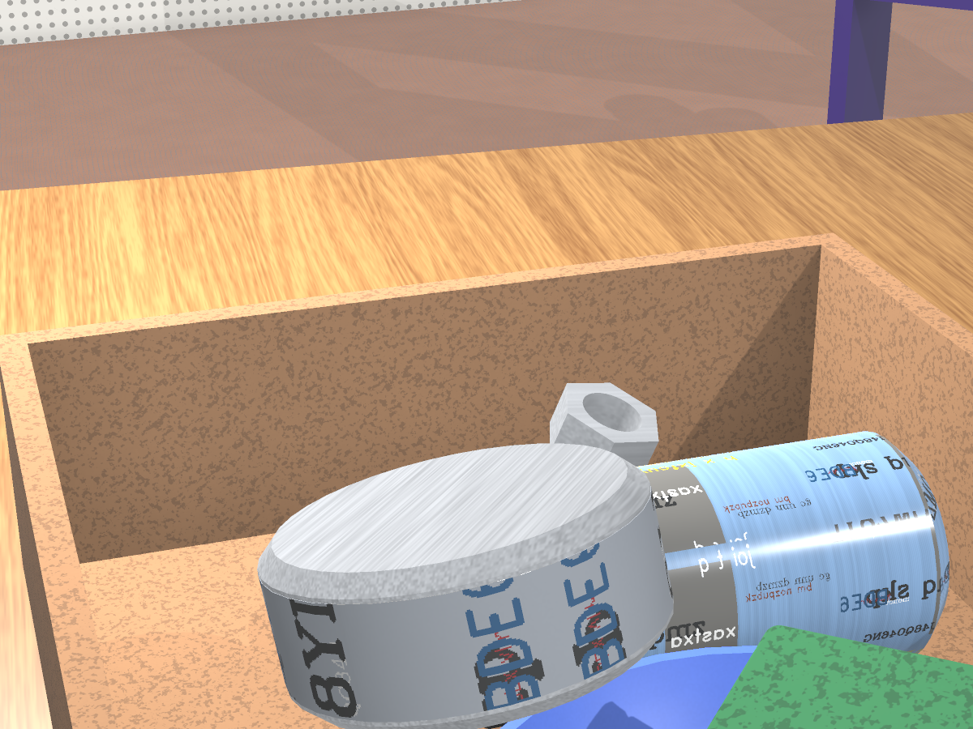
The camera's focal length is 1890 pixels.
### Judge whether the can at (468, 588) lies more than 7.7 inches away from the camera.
Yes.

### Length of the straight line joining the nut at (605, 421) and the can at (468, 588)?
Roughly 6.3 inches.

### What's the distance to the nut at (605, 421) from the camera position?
Roughly 20.2 inches.

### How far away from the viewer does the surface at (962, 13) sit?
Roughly 150.8 inches.

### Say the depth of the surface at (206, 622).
Roughly 20.7 inches.

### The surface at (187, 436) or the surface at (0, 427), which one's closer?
The surface at (187, 436).

